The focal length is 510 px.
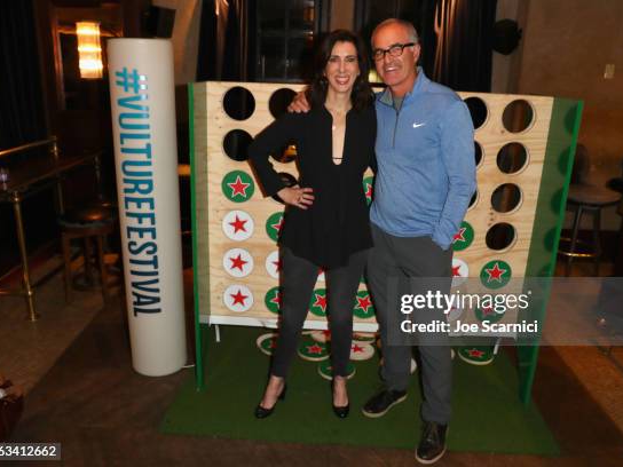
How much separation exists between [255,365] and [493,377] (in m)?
1.22

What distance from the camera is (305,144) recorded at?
1.87 meters

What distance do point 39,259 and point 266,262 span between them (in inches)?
101

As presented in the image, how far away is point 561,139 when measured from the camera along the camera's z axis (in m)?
2.07

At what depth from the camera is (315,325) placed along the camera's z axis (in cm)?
257

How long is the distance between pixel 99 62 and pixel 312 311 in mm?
3404

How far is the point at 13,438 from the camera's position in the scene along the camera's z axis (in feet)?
6.95

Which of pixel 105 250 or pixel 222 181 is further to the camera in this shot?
pixel 105 250

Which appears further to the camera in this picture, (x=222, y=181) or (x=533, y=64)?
(x=533, y=64)

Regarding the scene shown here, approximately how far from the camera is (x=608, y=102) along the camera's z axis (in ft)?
16.5

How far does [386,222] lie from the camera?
195 cm

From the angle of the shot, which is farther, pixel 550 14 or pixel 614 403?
pixel 550 14

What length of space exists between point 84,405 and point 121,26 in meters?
3.76

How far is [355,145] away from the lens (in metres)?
1.86

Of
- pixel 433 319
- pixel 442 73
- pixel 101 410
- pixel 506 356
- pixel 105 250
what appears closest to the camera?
pixel 433 319

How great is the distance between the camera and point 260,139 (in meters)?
1.89

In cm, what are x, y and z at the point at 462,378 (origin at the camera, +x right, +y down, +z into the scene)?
(76, 73, 258)

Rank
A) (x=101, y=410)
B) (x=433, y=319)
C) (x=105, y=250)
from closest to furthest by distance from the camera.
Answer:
1. (x=433, y=319)
2. (x=101, y=410)
3. (x=105, y=250)

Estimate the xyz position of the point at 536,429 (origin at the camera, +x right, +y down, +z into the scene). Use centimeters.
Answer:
(98, 85, 221)

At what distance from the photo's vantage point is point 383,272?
2.05 m

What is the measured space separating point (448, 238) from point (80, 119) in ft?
14.8

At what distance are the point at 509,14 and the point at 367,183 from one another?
415cm

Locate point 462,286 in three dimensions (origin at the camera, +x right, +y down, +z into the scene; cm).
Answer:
(72, 26, 245)
